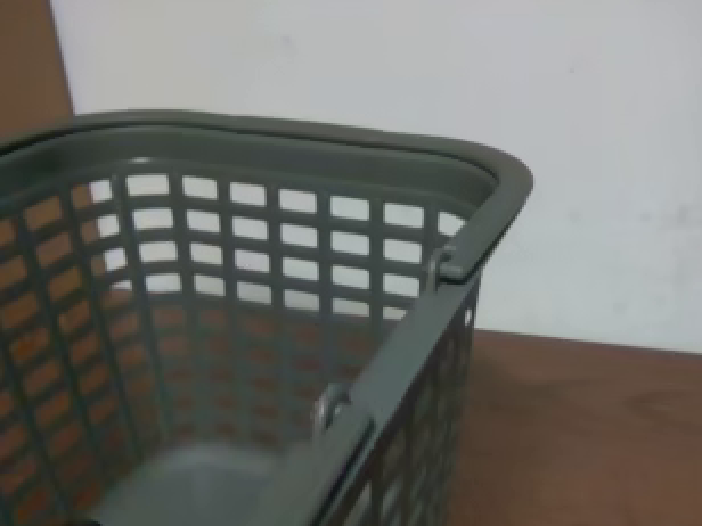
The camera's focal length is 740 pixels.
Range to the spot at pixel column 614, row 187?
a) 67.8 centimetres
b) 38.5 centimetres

a

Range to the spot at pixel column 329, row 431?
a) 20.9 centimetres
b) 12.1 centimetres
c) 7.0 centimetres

a

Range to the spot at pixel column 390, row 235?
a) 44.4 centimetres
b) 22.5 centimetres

a

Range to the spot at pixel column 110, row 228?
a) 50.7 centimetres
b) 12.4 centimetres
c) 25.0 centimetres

a

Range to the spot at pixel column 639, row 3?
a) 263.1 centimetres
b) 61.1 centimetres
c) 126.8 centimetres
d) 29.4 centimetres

b

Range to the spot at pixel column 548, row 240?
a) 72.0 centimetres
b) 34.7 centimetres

a

